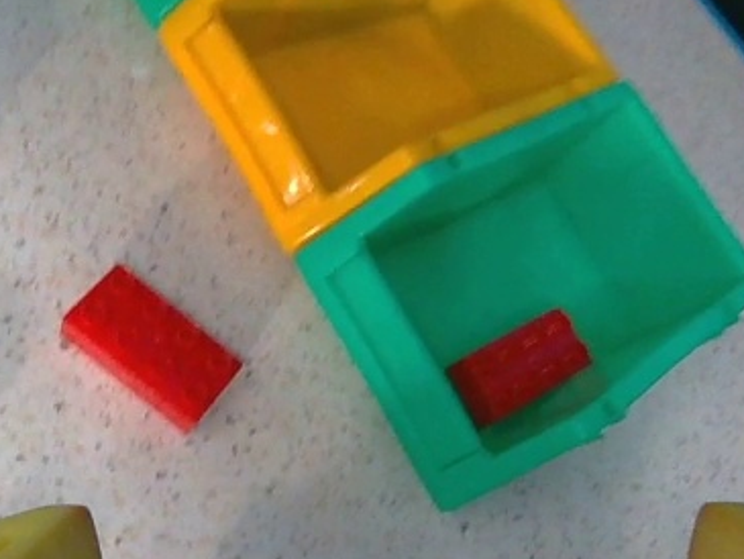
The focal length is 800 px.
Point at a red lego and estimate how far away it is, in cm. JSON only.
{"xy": [123, 323], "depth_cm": 30.2}
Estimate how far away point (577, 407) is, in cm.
31.2
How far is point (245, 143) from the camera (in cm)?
34.1
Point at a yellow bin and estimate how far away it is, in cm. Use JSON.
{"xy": [341, 88], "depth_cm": 41.5}
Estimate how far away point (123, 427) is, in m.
0.305
